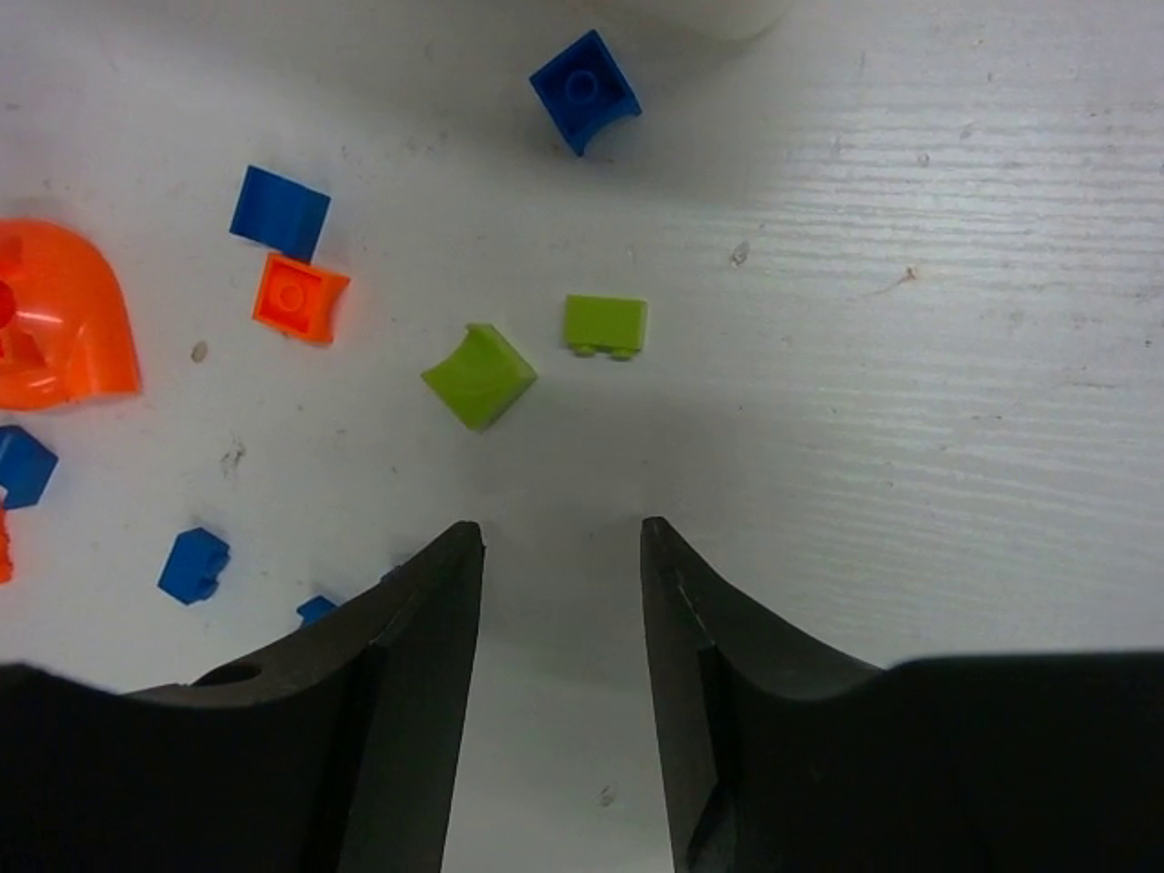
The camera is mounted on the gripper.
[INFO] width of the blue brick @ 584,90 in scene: 1.5 centimetres.
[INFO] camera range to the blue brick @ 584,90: 14.0 centimetres.
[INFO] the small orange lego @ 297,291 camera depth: 15.8 centimetres.
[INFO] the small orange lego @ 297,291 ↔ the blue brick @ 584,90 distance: 7.5 centimetres.
